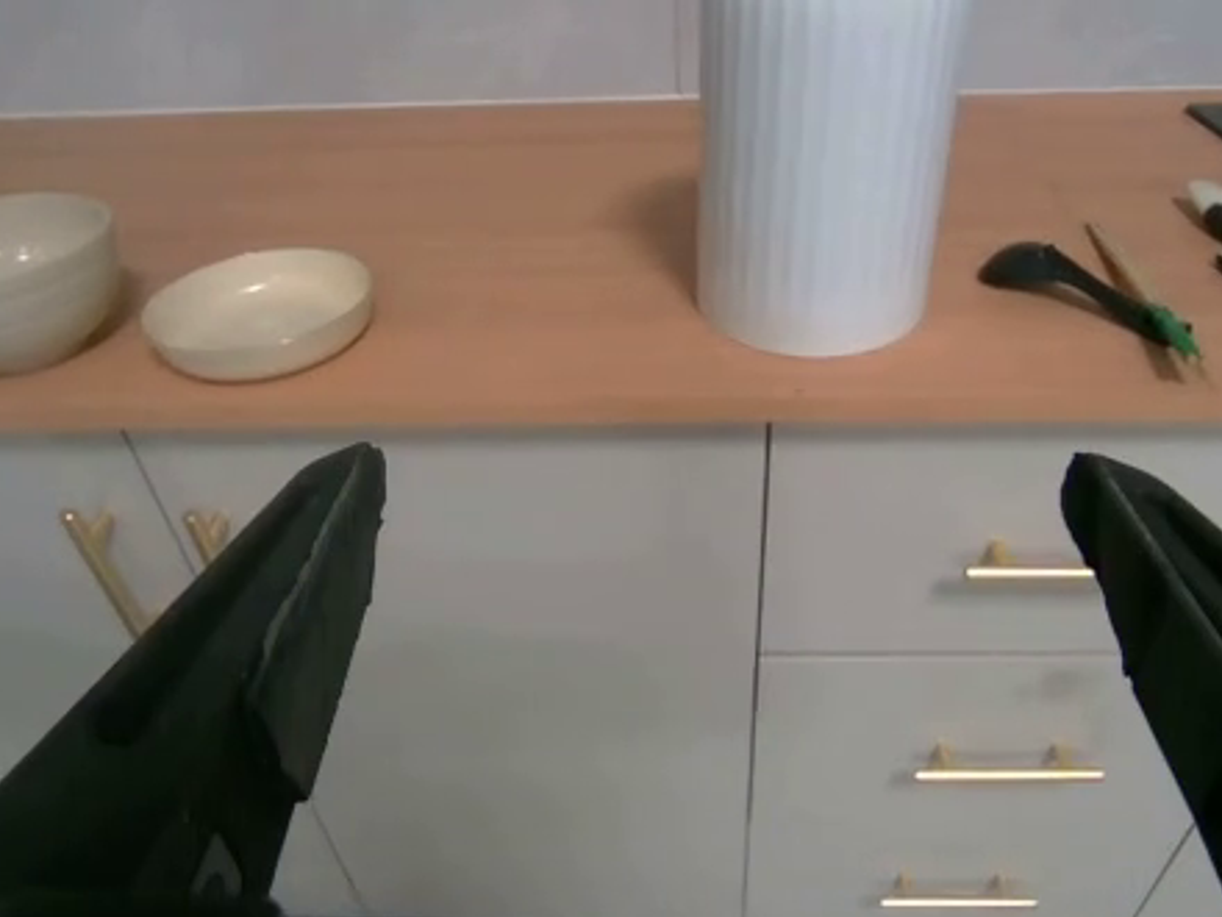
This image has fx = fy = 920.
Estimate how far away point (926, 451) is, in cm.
50.1
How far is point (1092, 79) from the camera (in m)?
0.884
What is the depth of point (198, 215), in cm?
66.5
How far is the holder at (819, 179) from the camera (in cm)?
46.0
